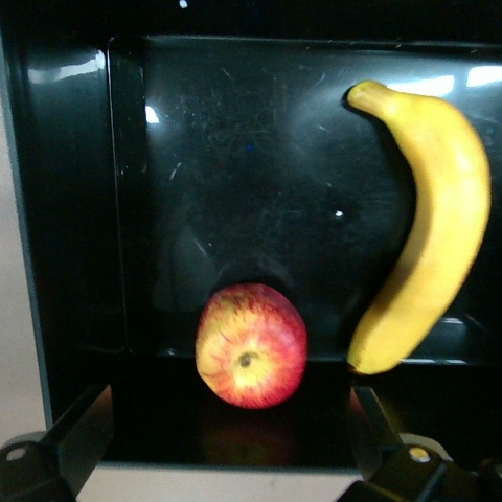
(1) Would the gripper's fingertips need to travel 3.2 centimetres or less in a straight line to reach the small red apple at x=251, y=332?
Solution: Nope
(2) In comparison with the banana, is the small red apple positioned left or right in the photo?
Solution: Left
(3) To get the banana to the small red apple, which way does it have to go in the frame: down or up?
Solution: Down
